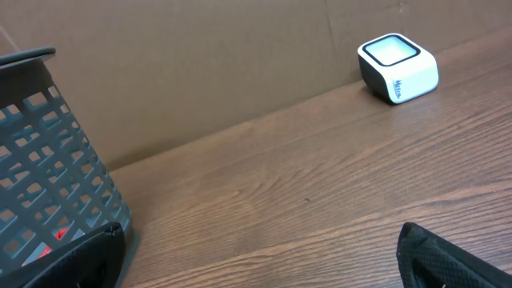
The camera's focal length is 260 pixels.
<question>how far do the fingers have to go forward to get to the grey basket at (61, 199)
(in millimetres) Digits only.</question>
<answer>144</answer>
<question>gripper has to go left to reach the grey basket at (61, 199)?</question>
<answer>Yes</answer>
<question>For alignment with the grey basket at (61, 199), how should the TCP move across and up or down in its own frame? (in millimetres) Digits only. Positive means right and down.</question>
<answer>-204, 97</answer>
